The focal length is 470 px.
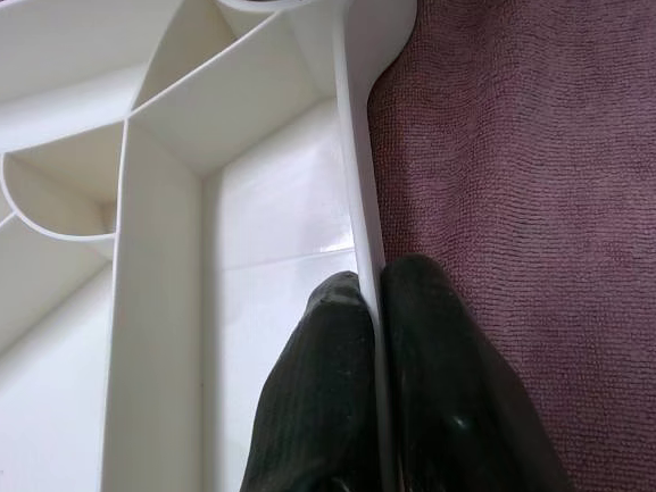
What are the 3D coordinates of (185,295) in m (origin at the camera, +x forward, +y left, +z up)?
(0.131, 0.041, -0.014)

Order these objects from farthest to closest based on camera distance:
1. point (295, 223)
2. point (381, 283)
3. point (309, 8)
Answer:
point (295, 223)
point (309, 8)
point (381, 283)

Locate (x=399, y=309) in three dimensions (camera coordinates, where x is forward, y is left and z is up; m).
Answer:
(0.073, -0.011, -0.010)

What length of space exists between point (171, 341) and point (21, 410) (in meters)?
0.076

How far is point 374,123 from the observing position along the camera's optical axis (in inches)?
5.09

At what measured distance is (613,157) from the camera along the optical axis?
10.7 centimetres

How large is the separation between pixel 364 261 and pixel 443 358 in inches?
1.07

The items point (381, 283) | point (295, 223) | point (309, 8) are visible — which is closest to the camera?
point (381, 283)

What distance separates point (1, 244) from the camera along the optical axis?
0.451 feet

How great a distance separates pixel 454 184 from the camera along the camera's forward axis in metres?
0.116

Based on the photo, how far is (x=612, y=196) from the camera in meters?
0.104

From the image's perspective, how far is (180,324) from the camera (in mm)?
126

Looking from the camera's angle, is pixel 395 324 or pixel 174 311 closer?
pixel 395 324

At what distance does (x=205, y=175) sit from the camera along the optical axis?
0.148 m

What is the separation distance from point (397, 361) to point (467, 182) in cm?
6.4

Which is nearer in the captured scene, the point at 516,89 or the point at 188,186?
the point at 516,89

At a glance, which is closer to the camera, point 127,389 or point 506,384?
point 506,384

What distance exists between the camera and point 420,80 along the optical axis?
129 millimetres

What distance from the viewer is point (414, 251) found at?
0.114 meters

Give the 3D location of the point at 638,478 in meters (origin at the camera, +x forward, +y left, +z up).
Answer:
(0.085, -0.060, -0.045)

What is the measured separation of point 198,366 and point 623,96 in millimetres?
131

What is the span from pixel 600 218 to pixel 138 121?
12.2 centimetres

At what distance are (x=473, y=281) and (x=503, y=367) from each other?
0.154 feet
